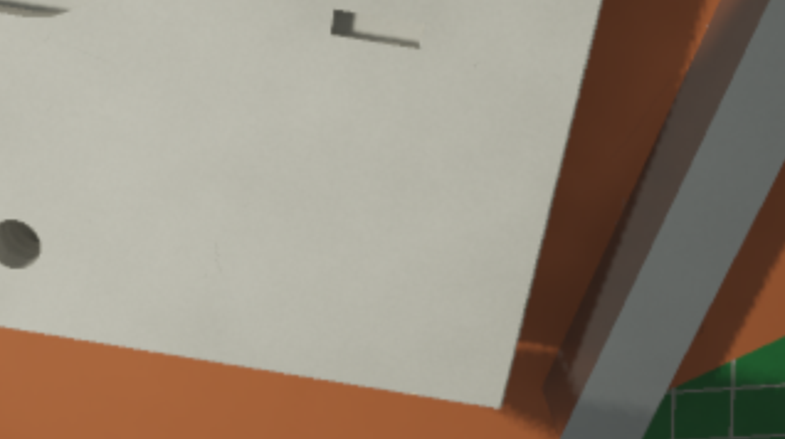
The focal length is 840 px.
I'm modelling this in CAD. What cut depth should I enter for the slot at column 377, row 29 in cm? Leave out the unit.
0.4
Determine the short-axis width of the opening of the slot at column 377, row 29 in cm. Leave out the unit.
0.4
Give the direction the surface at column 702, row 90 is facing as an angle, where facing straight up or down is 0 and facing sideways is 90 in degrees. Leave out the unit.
90
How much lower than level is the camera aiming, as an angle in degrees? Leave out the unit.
69
